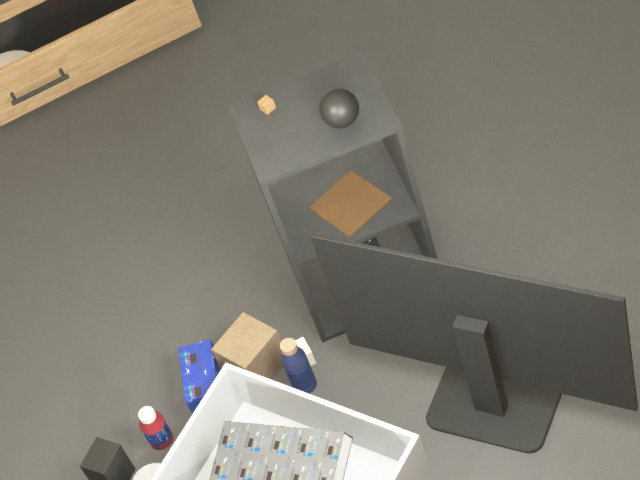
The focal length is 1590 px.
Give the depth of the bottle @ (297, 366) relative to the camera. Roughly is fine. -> Around 288 cm.
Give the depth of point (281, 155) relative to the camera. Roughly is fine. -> Around 266 cm.
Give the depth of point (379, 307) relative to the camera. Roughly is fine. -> Around 273 cm.
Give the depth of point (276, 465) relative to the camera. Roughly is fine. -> Around 269 cm.
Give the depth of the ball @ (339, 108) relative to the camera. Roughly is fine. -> Around 262 cm.
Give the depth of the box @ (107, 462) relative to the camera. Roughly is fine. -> Around 284 cm.
